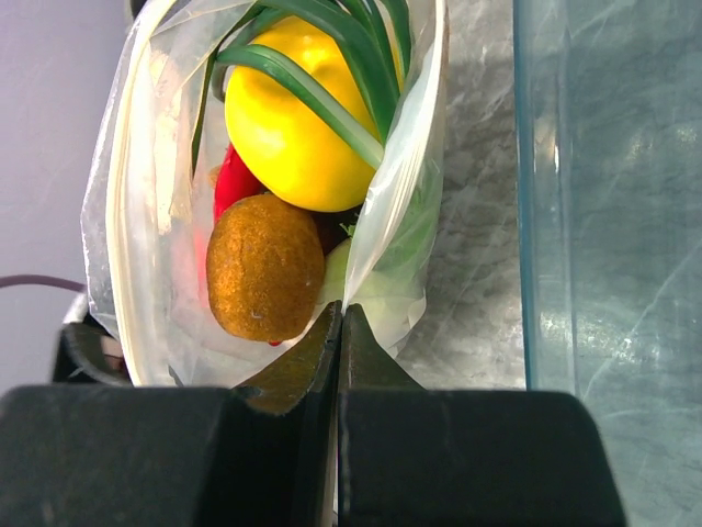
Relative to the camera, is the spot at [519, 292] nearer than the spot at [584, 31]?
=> no
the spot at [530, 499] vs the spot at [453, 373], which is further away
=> spot at [453, 373]
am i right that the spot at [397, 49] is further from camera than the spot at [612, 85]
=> no
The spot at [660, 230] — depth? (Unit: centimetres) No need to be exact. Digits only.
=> 17
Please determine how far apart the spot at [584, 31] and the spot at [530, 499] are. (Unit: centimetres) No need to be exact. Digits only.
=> 21
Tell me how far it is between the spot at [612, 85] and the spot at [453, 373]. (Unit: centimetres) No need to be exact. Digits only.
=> 17
